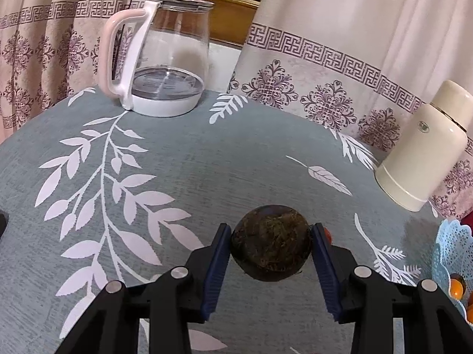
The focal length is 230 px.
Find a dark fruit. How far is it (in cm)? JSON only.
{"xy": [270, 241], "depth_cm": 10.7}
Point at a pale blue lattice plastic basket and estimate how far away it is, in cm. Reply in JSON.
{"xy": [460, 243], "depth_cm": 27.2}
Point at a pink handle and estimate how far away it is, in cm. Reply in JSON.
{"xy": [128, 16], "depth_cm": 19.9}
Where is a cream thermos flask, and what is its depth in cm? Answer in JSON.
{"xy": [433, 139], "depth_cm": 31.0}
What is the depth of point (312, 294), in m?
0.18
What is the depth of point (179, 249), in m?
0.17
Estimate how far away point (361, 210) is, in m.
0.30
